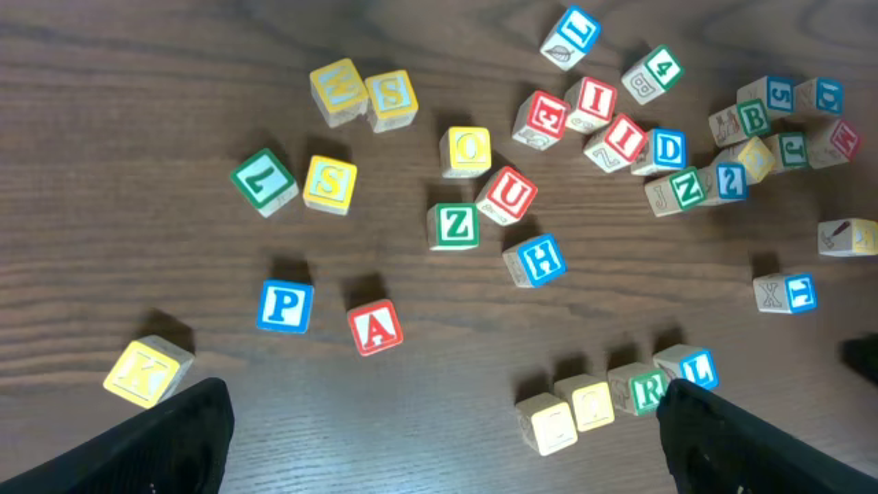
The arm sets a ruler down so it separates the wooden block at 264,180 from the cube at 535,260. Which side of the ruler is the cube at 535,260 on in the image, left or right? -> Right.
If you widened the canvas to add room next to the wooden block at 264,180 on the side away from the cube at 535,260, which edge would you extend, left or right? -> Left.
